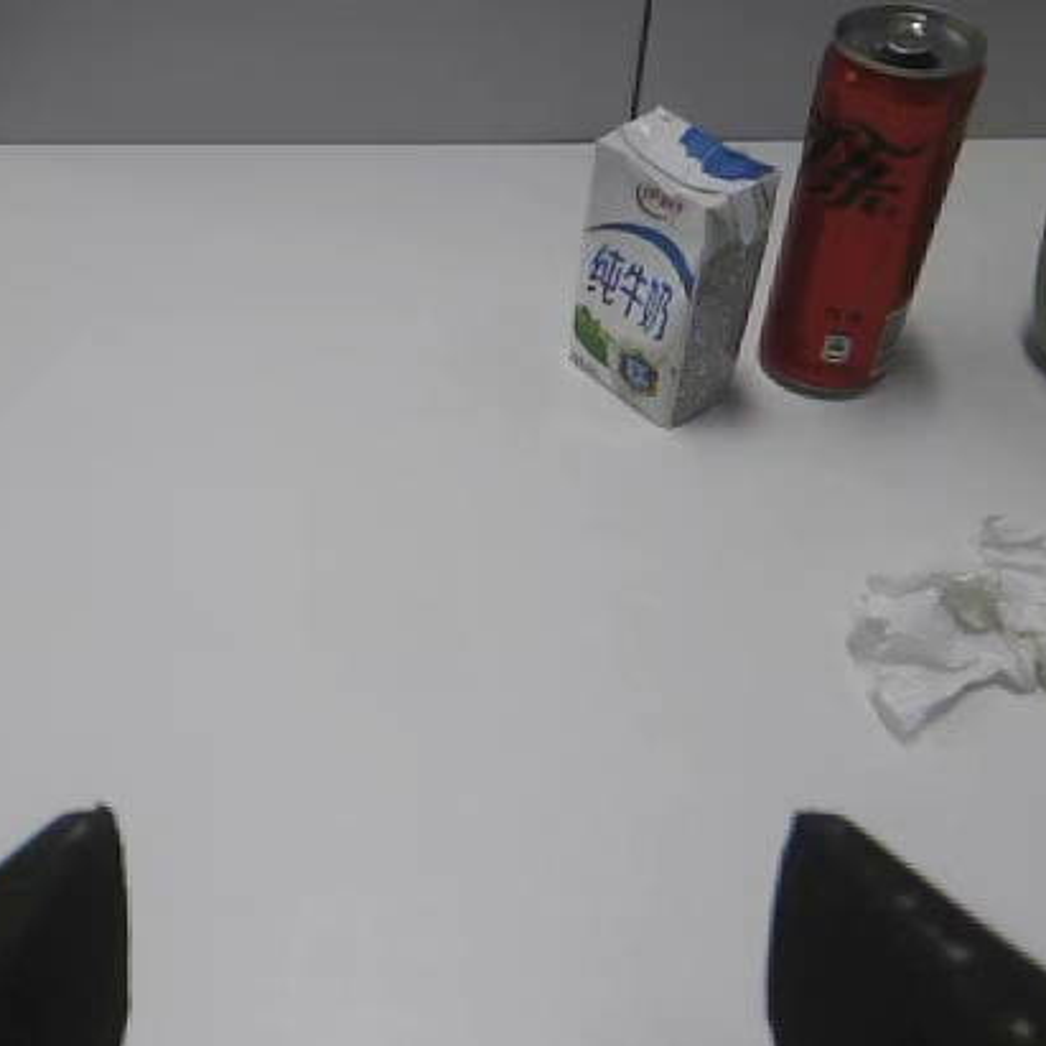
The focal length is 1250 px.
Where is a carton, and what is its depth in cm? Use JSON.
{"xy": [668, 265], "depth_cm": 48.1}
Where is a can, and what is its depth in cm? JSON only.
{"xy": [869, 197], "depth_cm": 46.5}
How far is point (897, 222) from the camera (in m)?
0.470
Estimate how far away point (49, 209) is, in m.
0.636
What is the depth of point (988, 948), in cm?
9.2
